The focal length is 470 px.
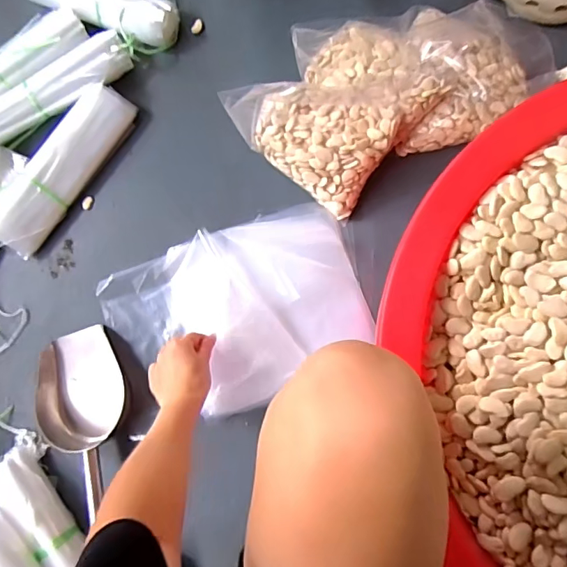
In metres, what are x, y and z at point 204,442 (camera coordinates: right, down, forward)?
(-0.106, 0.213, 0.643)

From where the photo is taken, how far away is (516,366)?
41.1 centimetres

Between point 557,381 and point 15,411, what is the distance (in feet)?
2.294

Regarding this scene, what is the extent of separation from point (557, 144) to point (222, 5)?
0.556 meters

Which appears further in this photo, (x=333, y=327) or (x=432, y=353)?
(x=333, y=327)

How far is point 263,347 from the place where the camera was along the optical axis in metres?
0.648

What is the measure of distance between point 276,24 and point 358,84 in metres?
0.197

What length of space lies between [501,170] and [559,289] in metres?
0.120

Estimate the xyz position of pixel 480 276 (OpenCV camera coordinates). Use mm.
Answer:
(178, -7, 429)

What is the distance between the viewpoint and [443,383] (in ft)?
1.433

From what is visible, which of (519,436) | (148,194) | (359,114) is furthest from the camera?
(148,194)

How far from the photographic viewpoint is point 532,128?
43.8cm

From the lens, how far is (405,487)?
24.3cm

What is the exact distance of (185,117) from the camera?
0.726 m

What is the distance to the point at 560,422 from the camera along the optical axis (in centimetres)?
39.5

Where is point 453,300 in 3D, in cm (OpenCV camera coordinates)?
(15.7, 1.5, 44.0)

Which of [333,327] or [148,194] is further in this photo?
[148,194]

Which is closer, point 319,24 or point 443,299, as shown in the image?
point 443,299

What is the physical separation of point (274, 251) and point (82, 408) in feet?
1.155

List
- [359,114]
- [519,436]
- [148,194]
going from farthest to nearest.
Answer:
[148,194]
[359,114]
[519,436]

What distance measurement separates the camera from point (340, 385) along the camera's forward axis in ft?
0.847

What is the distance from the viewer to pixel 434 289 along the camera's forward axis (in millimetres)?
442

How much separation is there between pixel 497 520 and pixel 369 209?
0.407 m
